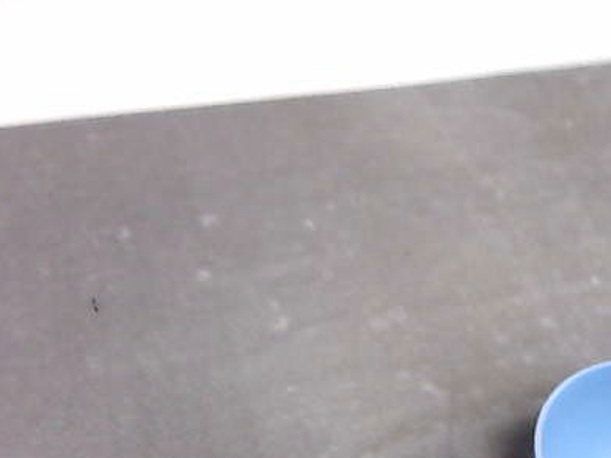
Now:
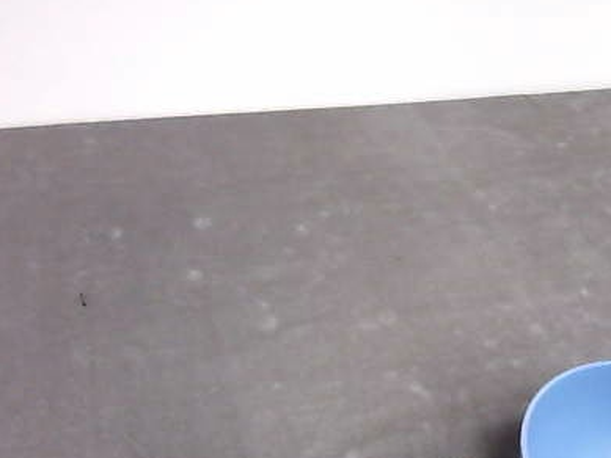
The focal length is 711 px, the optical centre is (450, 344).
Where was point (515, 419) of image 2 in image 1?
[529, 418]
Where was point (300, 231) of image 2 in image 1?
[308, 225]
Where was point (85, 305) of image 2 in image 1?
[97, 310]
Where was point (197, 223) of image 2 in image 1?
[204, 220]
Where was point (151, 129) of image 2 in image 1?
[154, 122]
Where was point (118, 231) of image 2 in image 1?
[126, 231]
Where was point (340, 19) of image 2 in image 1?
[340, 2]
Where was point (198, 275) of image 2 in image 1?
[208, 275]
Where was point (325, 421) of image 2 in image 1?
[340, 424]
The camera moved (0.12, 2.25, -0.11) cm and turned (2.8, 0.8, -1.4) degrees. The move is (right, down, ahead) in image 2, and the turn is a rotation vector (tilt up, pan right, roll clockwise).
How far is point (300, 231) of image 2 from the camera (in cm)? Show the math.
Match in image 1: (308, 225)
Lens distortion: small
Without the rotation = (308, 225) rotated by (-2.8, -0.8, 1.4) degrees = (301, 257)
Parallax in y = 257 - 231 = 26 px
Pixels from centre = 257 - 344 = -87 px
Depth = (focal length * move down - pixels from centre * move ahead) / parallax = (711 * 2.25 - (-87) * (-0.11)) / 26 = (1599.75 - 9.57) / 26 = 1590.18 / 26 = 61.2 cm
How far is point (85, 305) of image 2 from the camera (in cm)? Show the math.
Match in image 1: (97, 310)
Lens distortion: small
Without the rotation = (97, 310) rotated by (-2.8, -0.8, 1.4) degrees = (86, 336)
Parallax in y = 336 - 305 = 31 px
Pixels from centre = 336 - 344 = -8 px
Depth = (focal length * move down - pixels from centre * move ahead) / parallax = (711 * 2.25 - (-8) * (-0.11)) / 31 = (1599.75 - 0.88) / 31 = 1598.87 / 31 = 51.6 cm
